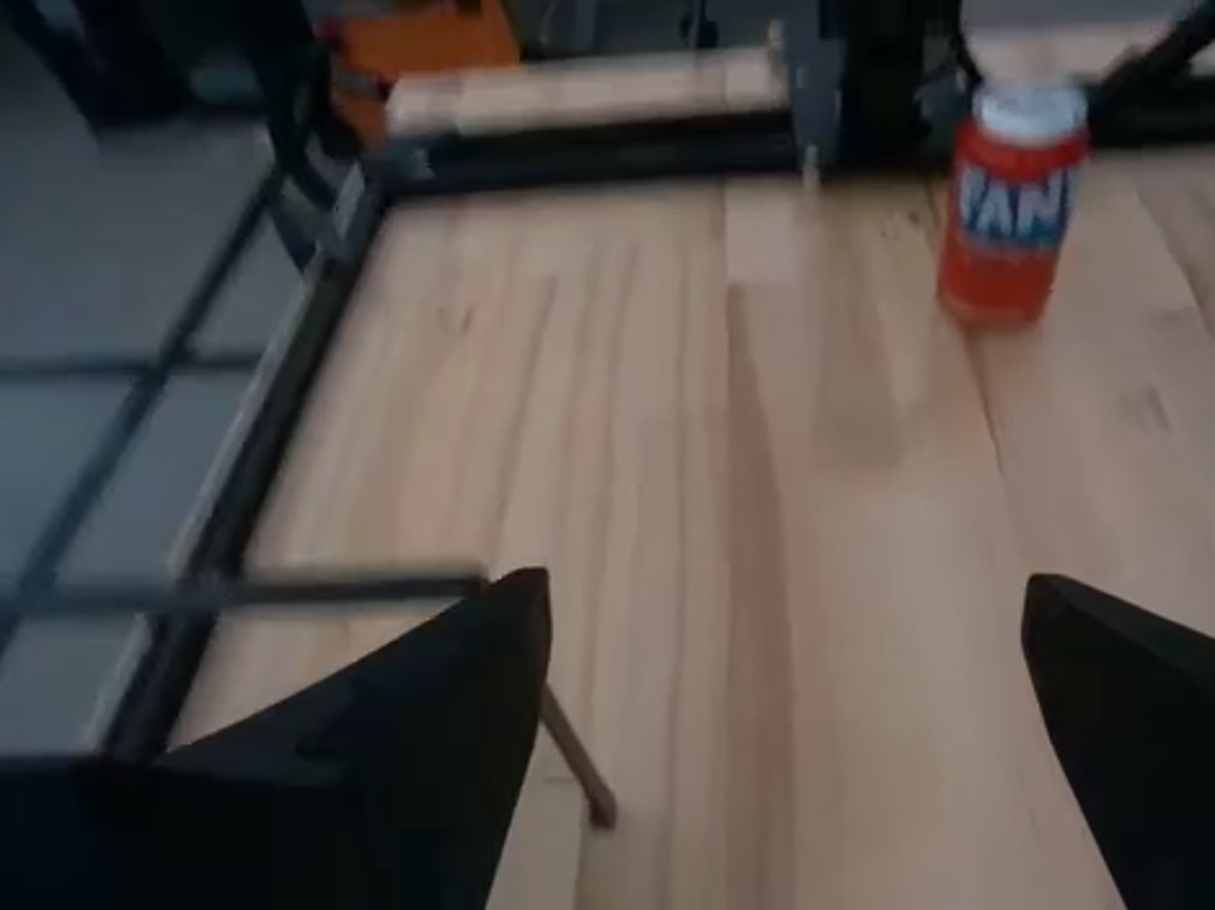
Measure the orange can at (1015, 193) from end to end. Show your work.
Real size ~ 12.3 cm
Endpoints: (998, 323), (1030, 84)
Apparent size = sqrt((1030 - 998)**2 + (323 - 84)**2) = 241 px
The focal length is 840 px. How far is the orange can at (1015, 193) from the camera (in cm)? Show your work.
Depth = focal length * real size / apparent size = 840 * 12.3 / 241 = 42.9 cm
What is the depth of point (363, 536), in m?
0.431
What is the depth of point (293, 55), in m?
2.069
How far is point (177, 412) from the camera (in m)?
1.759
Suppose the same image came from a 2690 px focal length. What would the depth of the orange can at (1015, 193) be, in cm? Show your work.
Depth = focal length * real size / apparent size = 2690 * 12.3 / 241 = 137.3 cm
